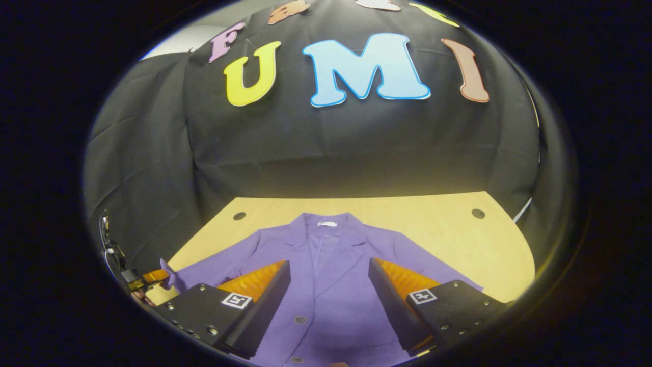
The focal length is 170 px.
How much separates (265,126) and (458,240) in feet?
2.334

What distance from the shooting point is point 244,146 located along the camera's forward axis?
57.3 cm

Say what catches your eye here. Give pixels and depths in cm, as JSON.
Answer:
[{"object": "pale wooden table", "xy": [458, 239], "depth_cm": 28.7}, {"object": "purple garment", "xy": [331, 285], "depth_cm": 27.0}, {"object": "small white label", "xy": [326, 224], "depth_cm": 44.5}]

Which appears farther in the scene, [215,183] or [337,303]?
[215,183]

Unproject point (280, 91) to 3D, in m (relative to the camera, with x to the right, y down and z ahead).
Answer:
(-0.155, -0.366, 0.445)

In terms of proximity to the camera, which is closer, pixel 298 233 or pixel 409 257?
pixel 409 257

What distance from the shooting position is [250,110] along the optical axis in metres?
0.495

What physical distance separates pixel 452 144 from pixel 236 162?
821mm

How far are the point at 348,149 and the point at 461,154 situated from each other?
391 millimetres

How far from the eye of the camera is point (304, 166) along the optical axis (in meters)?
0.553

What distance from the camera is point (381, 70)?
1.079ft

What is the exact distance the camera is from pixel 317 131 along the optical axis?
48.5cm

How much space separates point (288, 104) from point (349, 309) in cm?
62.9

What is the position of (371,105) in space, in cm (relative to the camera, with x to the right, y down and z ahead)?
(12.6, -26.8, 40.2)

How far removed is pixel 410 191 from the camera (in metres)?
0.504

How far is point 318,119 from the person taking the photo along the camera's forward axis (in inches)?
18.34

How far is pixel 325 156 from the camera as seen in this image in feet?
1.697

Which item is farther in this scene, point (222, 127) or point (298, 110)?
point (222, 127)
